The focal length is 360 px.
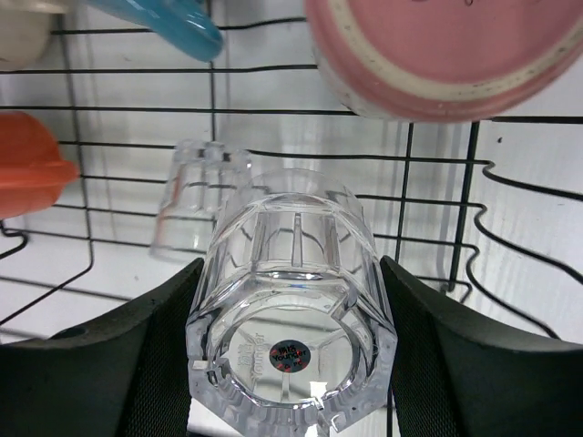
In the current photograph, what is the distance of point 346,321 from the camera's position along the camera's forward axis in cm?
10.0

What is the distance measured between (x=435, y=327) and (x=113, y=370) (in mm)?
67

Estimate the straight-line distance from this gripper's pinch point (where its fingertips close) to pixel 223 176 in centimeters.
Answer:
10.7

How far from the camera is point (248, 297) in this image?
98mm

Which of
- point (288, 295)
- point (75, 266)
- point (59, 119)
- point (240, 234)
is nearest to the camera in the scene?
point (288, 295)

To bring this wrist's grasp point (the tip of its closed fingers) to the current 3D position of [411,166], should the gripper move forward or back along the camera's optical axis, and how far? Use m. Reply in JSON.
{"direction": "forward", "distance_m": 0.091}

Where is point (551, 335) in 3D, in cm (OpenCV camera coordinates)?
(18.0, 8.2, 25.0)

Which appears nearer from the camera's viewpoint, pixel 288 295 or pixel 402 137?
pixel 288 295

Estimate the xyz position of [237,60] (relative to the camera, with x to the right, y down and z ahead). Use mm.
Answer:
(-42, -112, 250)

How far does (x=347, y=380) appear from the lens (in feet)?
0.341

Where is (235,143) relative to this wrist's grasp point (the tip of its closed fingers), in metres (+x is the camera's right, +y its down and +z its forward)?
(-0.044, -0.076, 0.118)

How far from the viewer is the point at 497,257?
244mm

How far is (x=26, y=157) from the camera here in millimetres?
252

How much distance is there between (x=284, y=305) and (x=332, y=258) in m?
0.021

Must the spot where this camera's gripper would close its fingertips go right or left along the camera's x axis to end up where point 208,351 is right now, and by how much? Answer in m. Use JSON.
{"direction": "left", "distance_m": 0.023}

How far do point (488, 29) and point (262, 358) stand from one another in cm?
11.0

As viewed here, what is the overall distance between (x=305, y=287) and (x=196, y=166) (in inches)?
5.94

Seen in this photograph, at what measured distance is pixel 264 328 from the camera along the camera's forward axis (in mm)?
102

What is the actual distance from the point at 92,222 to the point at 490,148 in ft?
1.069

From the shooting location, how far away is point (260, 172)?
0.880 feet

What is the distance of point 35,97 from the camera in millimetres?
297

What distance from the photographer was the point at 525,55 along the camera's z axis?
0.094m

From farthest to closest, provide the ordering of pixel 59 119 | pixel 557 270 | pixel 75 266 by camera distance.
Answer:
pixel 75 266, pixel 59 119, pixel 557 270

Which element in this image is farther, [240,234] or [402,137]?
[402,137]

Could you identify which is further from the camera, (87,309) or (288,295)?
(87,309)

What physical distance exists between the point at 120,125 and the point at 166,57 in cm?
6.8

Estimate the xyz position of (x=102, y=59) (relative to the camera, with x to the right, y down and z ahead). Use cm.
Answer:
(-15.0, -12.4, 27.3)
